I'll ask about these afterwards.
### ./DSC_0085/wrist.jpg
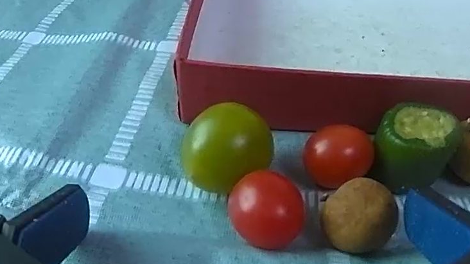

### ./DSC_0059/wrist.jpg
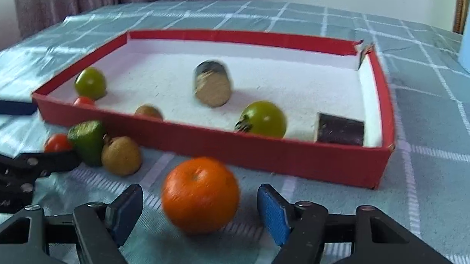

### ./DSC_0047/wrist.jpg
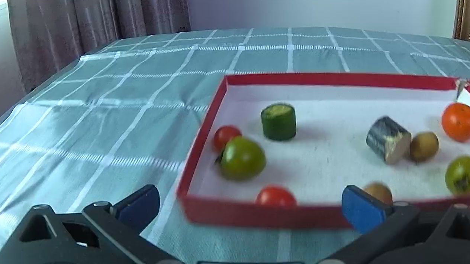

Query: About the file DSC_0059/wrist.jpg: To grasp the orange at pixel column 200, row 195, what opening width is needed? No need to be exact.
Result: Edge to edge, the orange at pixel column 200, row 195 spans 38 mm.
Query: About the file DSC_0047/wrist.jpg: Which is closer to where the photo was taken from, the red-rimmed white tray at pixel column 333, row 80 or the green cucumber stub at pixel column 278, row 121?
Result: Comparing the red-rimmed white tray at pixel column 333, row 80 and the green cucumber stub at pixel column 278, row 121, the smaller distance from the camera belongs to the green cucumber stub.
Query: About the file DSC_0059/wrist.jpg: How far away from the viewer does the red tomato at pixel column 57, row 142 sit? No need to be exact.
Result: The red tomato at pixel column 57, row 142 is at a depth of 207 mm.
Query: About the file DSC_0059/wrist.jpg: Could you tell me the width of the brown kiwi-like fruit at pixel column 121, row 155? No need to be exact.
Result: To fit around the brown kiwi-like fruit at pixel column 121, row 155, the fingers should spread 29 mm.
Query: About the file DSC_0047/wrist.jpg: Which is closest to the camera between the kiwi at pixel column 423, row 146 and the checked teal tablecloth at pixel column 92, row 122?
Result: Of the kiwi at pixel column 423, row 146 and the checked teal tablecloth at pixel column 92, row 122, the shallower in depth is the kiwi.
